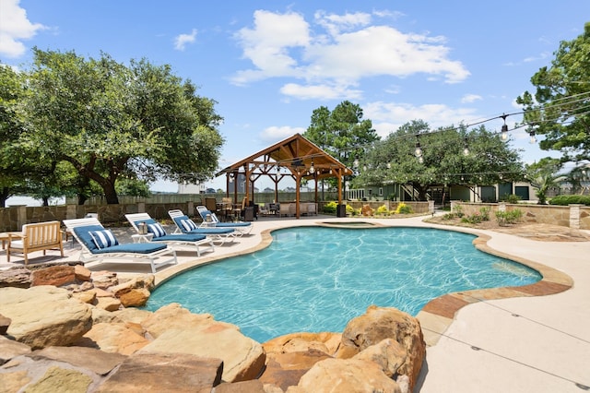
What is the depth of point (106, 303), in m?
4.289
